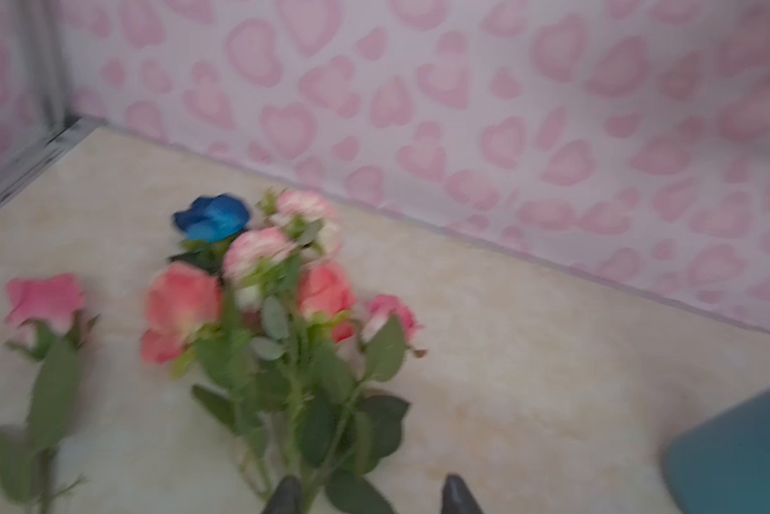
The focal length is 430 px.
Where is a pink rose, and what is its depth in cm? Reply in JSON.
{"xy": [185, 295], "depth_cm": 34.7}
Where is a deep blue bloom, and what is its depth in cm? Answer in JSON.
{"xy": [215, 217], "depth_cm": 41.4}
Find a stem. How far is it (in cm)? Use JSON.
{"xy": [48, 455], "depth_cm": 29.4}
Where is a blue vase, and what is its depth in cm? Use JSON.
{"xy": [754, 493], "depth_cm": 34.1}
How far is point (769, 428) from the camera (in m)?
0.336
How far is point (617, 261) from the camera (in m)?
0.617
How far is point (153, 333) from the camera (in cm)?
36.0
